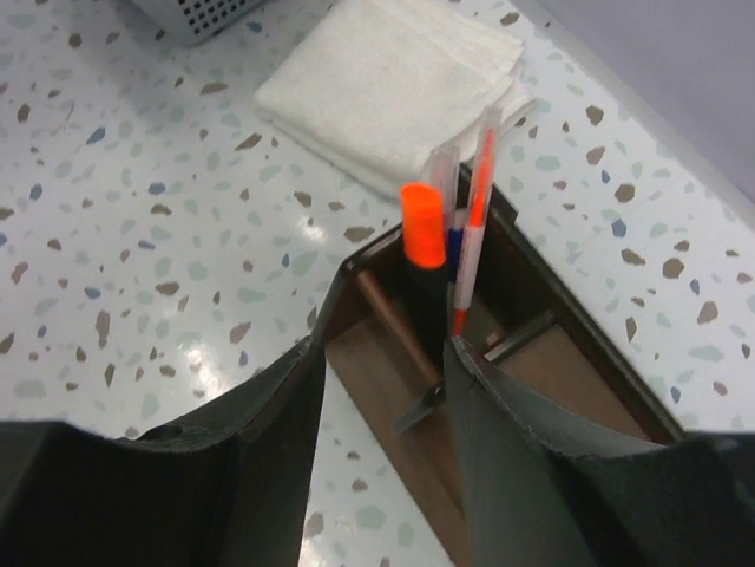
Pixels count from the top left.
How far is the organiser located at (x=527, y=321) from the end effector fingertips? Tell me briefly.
The Euclidean distance from the gripper fingertips to the organiser located at (x=527, y=321) is 9.7 cm.
